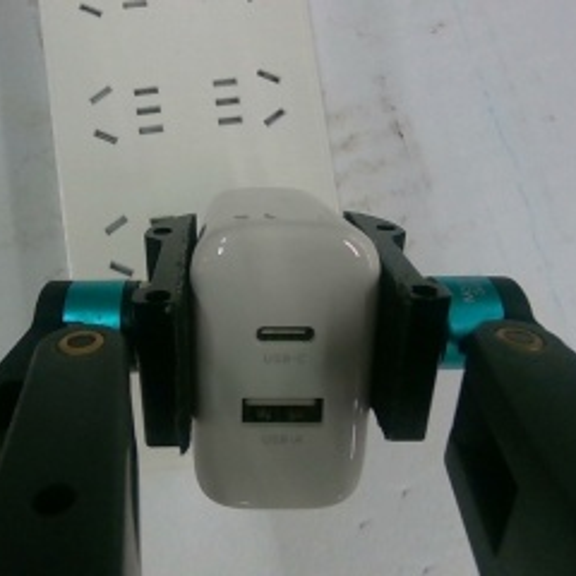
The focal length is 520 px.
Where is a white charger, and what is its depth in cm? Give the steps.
Position in the image: (284, 361)
Opposite edges: (198, 348), (370, 348)
Apparent size = 370 - 198 = 172 px
Physical size ≈ 3.2 cm
Distance from the camera = focal length × physical size / apparent size = 520 × 3.2 / 172 = 9.7 cm
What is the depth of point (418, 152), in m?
0.20
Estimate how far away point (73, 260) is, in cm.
15.8
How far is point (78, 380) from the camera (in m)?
0.07
